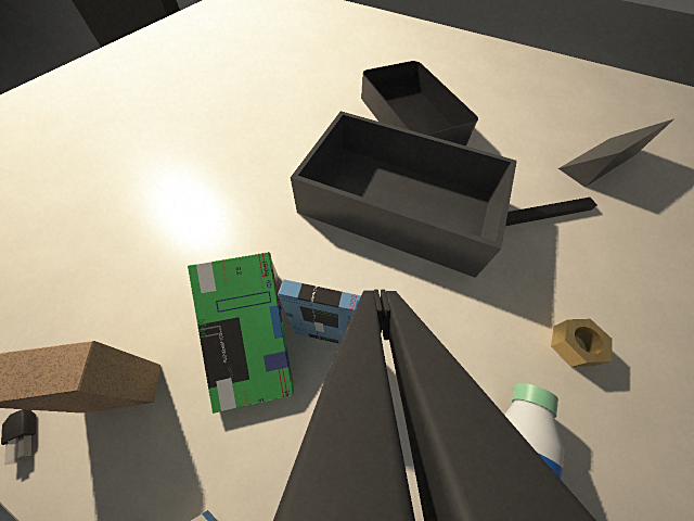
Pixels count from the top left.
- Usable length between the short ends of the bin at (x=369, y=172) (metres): 0.207
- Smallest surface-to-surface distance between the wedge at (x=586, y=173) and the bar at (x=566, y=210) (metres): 0.029
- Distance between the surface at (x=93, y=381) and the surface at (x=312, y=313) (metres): 0.145
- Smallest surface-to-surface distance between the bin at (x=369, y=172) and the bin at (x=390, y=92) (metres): 0.021
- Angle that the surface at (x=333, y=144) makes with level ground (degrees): 90
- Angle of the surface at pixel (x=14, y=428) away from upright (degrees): 90
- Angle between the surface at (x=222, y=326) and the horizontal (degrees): 29
